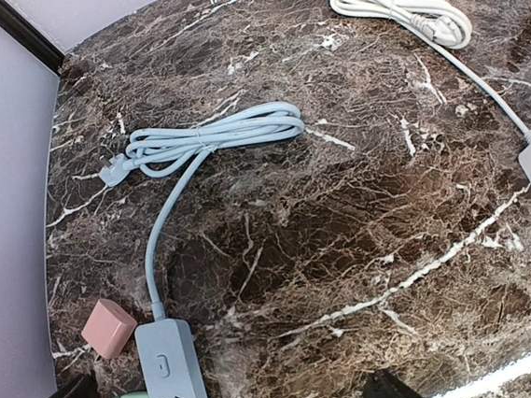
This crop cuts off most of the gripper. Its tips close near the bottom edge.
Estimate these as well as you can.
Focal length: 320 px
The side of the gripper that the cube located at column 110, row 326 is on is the left.
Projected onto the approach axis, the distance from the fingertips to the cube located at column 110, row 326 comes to 145 mm.
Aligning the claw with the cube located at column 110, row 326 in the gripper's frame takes 110 mm left and 106 mm down.
